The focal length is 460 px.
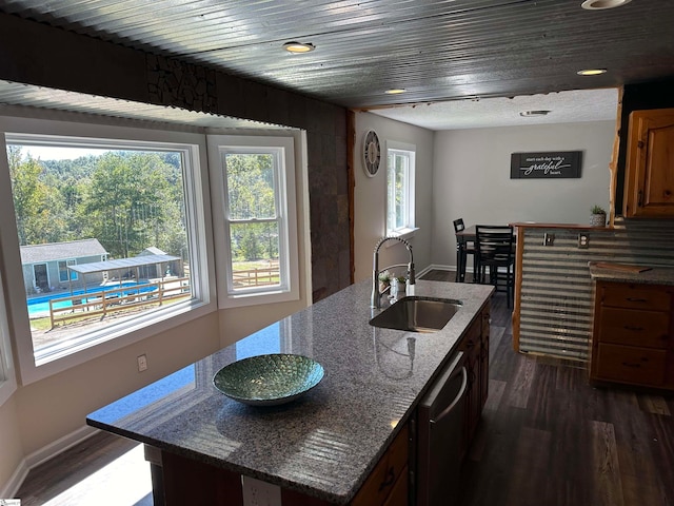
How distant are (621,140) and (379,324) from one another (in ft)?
8.23

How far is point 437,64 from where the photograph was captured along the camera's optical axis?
8.83 ft

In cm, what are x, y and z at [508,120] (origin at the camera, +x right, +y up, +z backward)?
(233, 180, -623)

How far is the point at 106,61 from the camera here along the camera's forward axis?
6.98 ft

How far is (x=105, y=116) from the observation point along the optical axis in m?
2.99

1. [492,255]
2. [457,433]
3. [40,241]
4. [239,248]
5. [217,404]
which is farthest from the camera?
[492,255]

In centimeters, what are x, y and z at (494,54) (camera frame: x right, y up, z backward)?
(85, 107, -248)

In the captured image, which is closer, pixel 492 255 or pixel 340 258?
pixel 340 258

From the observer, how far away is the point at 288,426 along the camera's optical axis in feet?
4.56

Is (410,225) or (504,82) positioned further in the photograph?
(410,225)

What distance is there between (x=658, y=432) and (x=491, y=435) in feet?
3.38

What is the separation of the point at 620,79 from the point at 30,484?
14.6 ft

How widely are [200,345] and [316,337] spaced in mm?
2035

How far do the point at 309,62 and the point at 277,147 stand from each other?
56.5 inches

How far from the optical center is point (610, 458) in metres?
2.56

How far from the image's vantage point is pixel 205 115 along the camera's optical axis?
3.04 meters

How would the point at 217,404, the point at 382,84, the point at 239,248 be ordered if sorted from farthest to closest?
the point at 239,248 > the point at 382,84 > the point at 217,404

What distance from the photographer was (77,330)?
3.01 meters

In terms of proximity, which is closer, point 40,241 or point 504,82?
point 40,241

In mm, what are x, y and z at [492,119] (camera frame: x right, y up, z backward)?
(2059, 1766, -6074)

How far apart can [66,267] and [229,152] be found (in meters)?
1.57

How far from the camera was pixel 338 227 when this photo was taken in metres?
4.39

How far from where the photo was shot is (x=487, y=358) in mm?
2889
